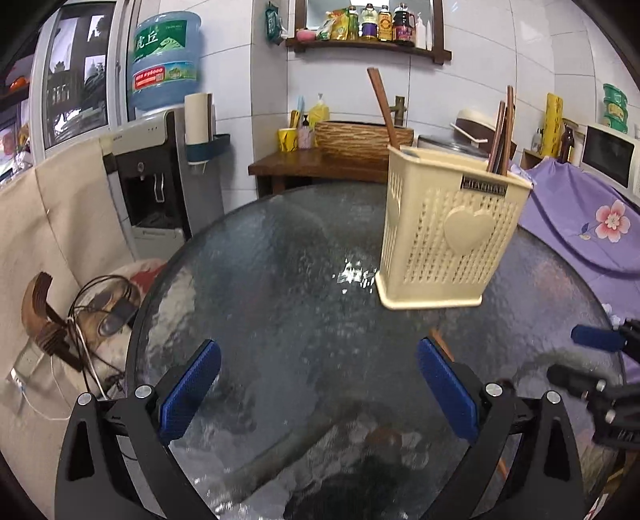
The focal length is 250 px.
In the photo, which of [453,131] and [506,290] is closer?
[506,290]

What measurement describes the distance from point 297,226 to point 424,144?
0.619m

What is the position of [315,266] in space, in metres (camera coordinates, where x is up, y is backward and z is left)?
(0.004, -0.318, 0.005)

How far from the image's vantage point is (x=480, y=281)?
0.232 metres

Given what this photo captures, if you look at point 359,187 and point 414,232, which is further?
point 359,187

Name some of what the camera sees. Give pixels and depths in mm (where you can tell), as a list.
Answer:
- wooden counter [320,164]: 790 mm
- round glass table [280,280]
- purple flowered cloth [580,224]
- brown stick [442,344]
- water dispenser [156,192]
- cream perforated utensil holder [452,236]: 196 mm

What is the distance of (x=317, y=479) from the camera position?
0.122 meters

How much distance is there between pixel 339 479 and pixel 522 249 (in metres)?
0.509

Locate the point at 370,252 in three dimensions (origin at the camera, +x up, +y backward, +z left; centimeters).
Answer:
(2.4, -34.7, -7.3)

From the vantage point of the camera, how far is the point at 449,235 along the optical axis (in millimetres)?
195

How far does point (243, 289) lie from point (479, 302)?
11.30 inches

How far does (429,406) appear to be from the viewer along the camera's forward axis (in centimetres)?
16.4

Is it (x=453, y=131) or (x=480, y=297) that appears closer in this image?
(x=480, y=297)

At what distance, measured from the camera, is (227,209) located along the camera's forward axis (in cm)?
99.9

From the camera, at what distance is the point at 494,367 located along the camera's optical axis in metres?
0.185

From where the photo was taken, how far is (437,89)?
0.840 metres

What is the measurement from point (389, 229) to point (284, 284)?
0.136m

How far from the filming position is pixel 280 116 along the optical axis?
970 mm
